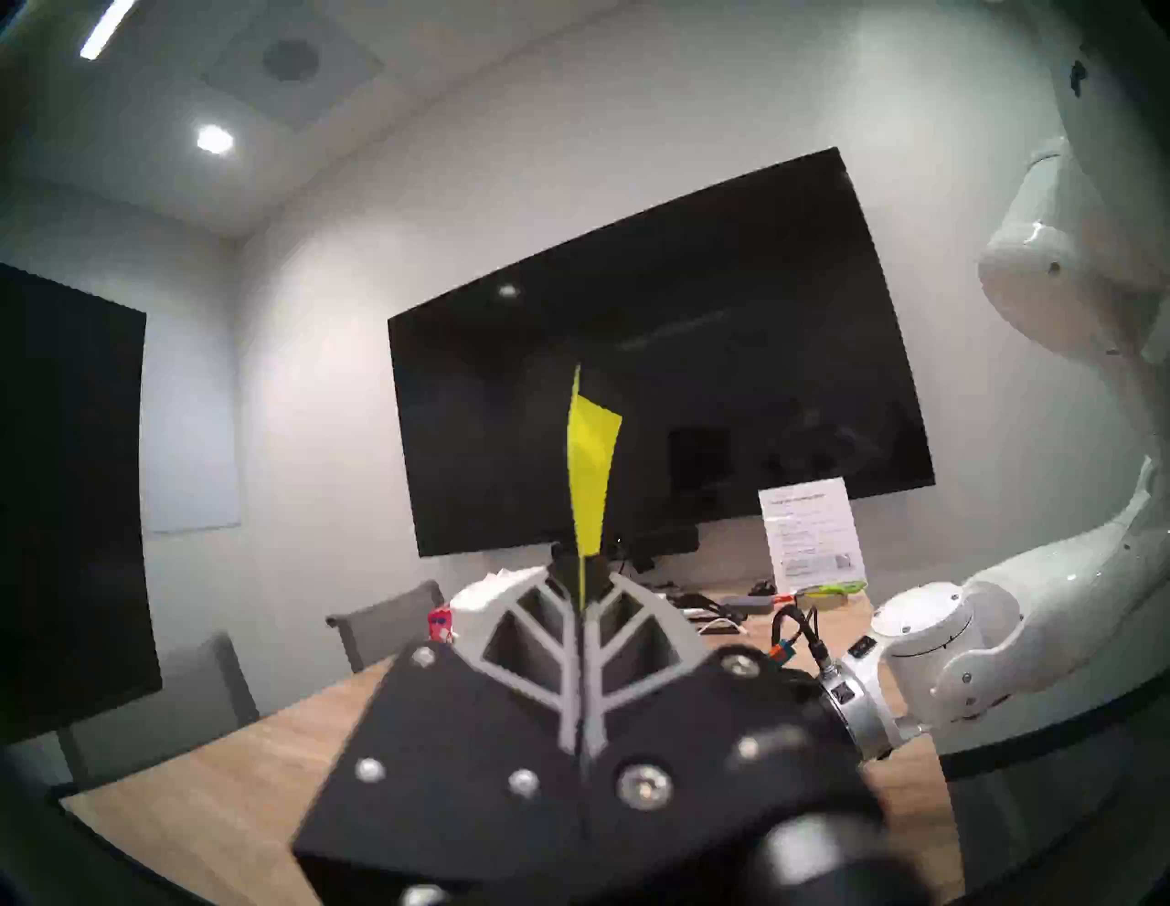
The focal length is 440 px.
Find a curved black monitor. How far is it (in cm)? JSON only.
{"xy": [725, 316], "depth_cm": 122.3}
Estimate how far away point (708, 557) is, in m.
1.359
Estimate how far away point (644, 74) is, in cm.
146.9
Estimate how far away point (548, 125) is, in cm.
162.0
